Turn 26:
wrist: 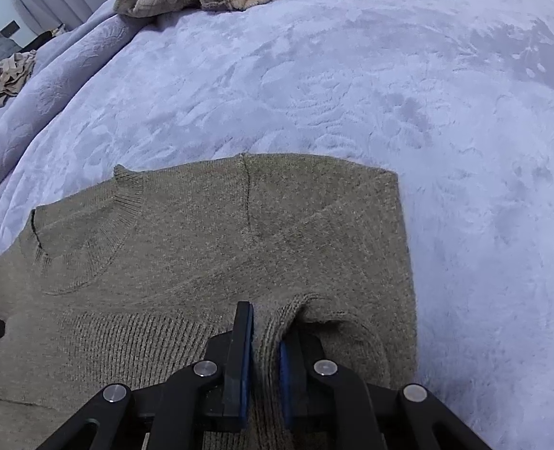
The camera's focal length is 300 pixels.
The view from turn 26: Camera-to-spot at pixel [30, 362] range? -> roughly 141 millimeters
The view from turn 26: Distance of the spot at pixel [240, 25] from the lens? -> roughly 264 millimeters
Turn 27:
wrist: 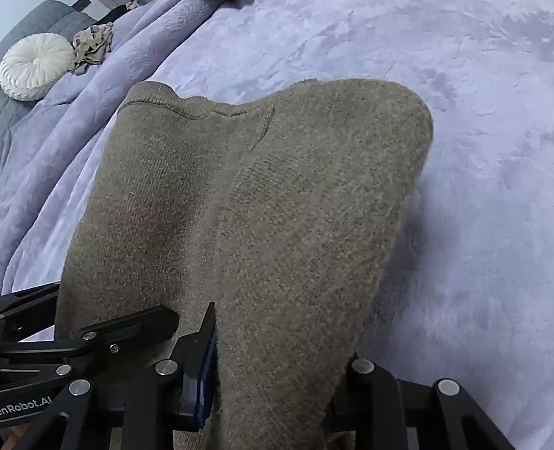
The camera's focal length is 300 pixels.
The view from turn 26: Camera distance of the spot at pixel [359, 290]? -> roughly 117 millimeters
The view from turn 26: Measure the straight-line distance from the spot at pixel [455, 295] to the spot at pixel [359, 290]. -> roughly 49 millimeters
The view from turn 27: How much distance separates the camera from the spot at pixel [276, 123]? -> roughly 145 millimeters
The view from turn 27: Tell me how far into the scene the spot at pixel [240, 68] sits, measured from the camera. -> roughly 309 millimeters
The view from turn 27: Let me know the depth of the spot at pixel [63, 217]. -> roughly 402 millimeters
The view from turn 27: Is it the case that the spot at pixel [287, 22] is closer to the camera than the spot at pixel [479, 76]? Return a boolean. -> false
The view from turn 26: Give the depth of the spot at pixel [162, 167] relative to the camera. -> roughly 205 millimeters
